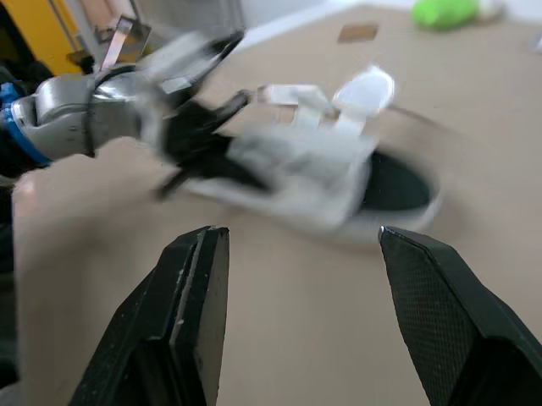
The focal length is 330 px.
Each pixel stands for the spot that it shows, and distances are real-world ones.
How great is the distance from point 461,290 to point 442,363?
1.6 centimetres

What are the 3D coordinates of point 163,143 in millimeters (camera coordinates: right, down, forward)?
(-89, -50, 273)

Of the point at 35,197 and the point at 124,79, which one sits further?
the point at 35,197

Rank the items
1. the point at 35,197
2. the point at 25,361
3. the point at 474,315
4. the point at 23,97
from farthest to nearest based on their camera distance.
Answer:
1. the point at 35,197
2. the point at 23,97
3. the point at 25,361
4. the point at 474,315

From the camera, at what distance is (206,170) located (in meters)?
0.285

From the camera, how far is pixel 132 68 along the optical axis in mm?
303

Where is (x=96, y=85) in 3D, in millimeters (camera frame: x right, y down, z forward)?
(-157, -107, 295)

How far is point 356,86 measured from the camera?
30.8 cm

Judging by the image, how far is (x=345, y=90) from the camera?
0.310 metres

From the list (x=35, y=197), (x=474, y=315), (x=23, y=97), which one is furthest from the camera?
(x=35, y=197)

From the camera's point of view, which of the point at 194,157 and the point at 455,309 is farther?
the point at 194,157

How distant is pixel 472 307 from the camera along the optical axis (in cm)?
6.1

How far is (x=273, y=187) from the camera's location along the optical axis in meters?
0.265

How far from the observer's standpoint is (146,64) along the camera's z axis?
0.777 feet

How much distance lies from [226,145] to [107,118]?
0.385 feet

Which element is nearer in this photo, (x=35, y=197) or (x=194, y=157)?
(x=194, y=157)

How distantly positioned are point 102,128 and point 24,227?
0.539 ft

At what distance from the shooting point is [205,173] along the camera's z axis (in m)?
0.287

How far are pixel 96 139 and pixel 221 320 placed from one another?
29.2cm

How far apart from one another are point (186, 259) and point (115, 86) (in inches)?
11.07

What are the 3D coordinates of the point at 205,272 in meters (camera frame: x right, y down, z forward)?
(-0.014, 0.014, 0.068)

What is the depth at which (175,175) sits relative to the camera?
301mm
